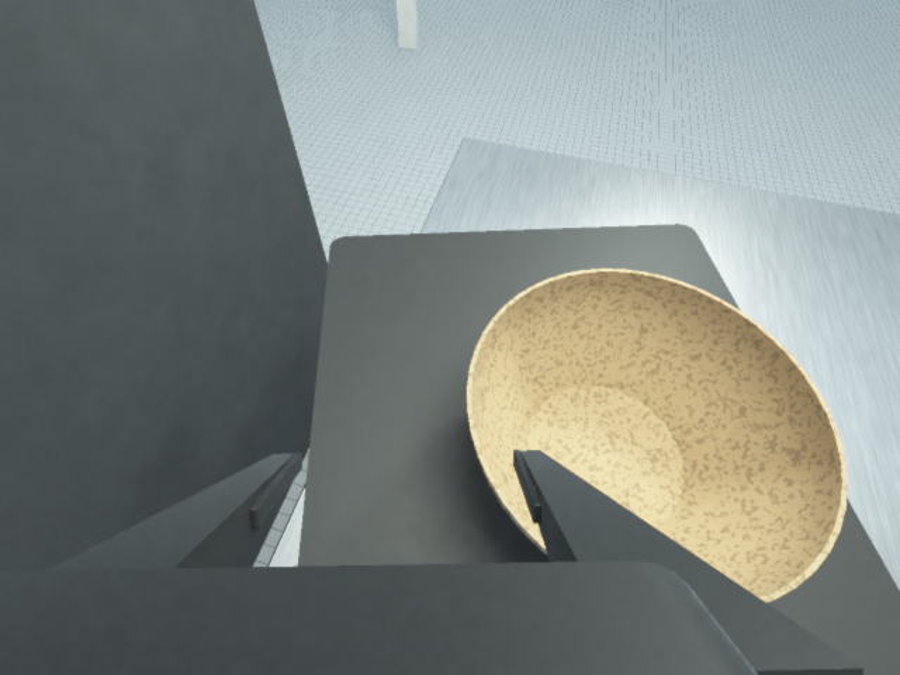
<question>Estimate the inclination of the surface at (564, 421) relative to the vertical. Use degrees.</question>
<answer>90 degrees</answer>
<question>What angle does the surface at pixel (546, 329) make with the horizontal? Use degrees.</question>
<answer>61 degrees</answer>
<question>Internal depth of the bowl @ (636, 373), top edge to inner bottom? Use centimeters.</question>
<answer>9.4cm</answer>
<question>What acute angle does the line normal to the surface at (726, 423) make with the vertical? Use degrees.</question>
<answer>55 degrees</answer>
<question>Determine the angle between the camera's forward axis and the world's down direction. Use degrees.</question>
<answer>35 degrees</answer>
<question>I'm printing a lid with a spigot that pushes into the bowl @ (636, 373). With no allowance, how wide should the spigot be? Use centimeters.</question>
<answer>23.0cm</answer>
